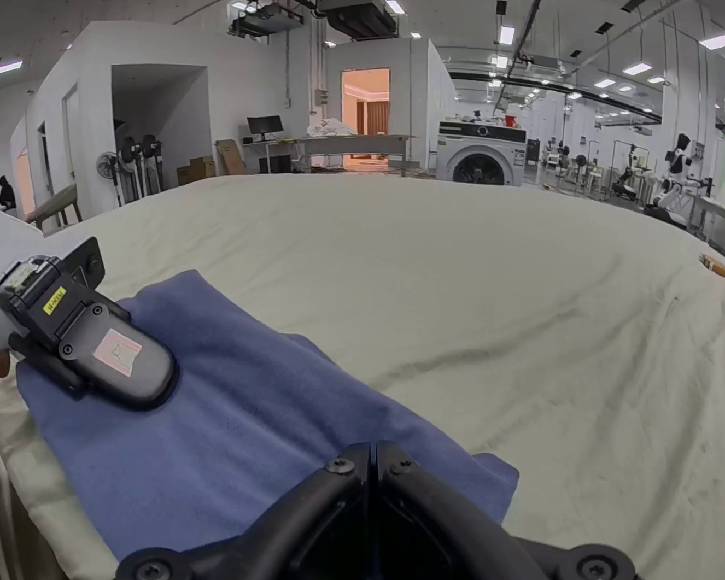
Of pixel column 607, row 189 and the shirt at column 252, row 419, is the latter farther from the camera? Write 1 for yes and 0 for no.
0
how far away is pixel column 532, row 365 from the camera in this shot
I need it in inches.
Estimated at 7.3 in.
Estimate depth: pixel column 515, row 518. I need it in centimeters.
Depth: 10.0 cm.
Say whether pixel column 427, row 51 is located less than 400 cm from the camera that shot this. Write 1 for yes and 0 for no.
0
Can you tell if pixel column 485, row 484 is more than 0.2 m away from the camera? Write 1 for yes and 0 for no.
0
